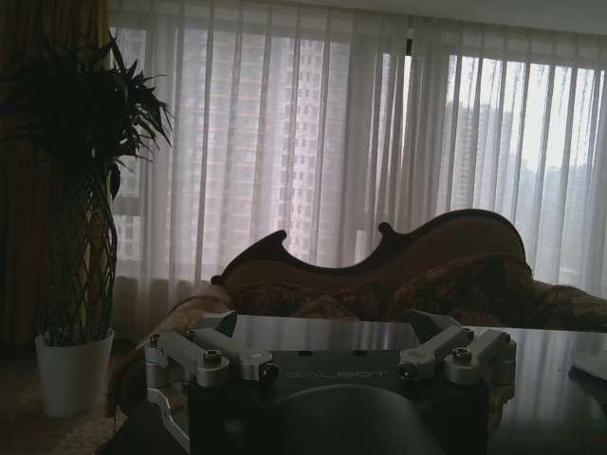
<question>Is the spot at (146, 307) farther from the camera than the spot at (348, 286)? (yes/no)</question>
<answer>yes</answer>
<question>Is the spot at (542, 39) farther from the camera than the spot at (80, 99)? (yes/no)</question>
<answer>yes</answer>
<question>Is the spot at (118, 93) farther from the camera than the spot at (238, 270)? (yes/no)</question>
<answer>no</answer>
